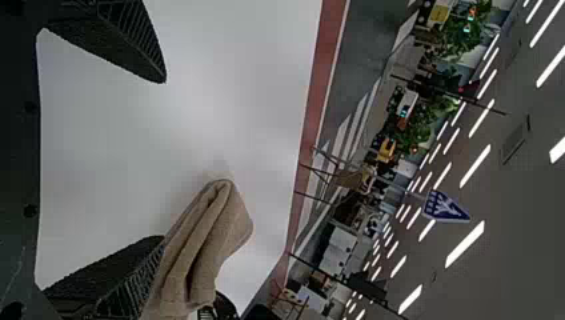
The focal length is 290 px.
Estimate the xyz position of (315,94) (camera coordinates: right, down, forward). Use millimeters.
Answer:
(345, -689, 3072)

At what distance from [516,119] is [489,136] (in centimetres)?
87.8

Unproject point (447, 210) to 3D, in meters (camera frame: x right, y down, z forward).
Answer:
(1.818, 0.567, 3.171)

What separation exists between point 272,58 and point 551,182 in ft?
14.794

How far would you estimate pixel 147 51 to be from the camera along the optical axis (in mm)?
150

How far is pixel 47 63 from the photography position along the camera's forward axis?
0.177 m

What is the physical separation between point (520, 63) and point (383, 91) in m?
2.898

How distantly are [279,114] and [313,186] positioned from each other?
4170 millimetres

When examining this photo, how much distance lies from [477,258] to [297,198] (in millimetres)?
2917

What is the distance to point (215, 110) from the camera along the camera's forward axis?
1.134 ft

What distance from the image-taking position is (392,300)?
6.865m

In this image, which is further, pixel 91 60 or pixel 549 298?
pixel 549 298

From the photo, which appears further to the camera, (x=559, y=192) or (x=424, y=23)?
(x=424, y=23)

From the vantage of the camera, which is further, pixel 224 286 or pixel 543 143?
pixel 543 143

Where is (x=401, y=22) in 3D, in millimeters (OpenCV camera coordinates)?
(2257, -2594, 5431)

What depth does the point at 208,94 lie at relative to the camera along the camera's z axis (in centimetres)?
32.2

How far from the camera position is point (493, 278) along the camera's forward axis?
3.768 metres

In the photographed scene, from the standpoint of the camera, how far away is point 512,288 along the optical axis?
3.343 meters

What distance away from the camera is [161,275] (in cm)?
37.3

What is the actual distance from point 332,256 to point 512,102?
540.3 centimetres

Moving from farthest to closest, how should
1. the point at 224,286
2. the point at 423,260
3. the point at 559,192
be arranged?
the point at 423,260
the point at 559,192
the point at 224,286

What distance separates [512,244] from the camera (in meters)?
3.674

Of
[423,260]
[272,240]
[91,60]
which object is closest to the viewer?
[91,60]
